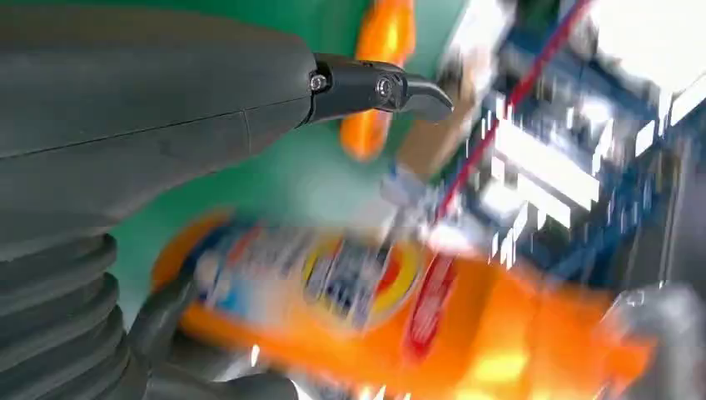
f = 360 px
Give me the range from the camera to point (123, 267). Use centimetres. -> Approximately 40.7 cm.
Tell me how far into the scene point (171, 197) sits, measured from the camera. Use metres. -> Its depth is about 0.400 m.
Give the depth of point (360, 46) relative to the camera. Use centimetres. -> Roughly 48.1 cm from the viewpoint.
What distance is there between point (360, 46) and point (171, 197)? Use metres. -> I'd say 0.307 m.
